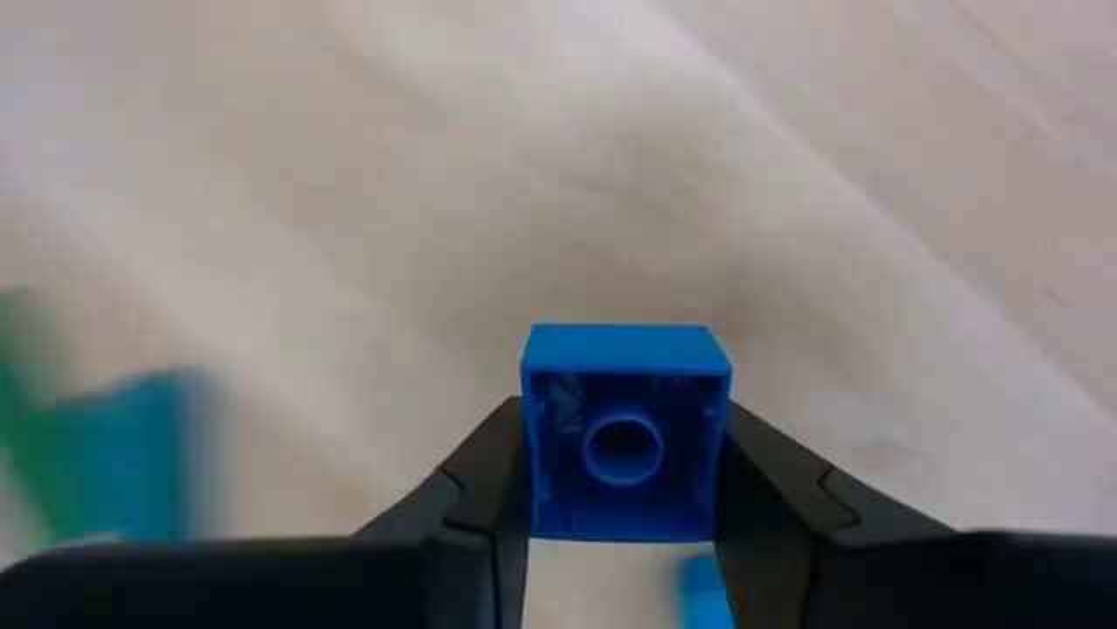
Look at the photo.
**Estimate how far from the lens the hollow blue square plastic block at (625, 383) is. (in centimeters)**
8.7 centimeters, roughly.

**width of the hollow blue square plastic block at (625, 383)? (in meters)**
Approximately 0.030 meters.

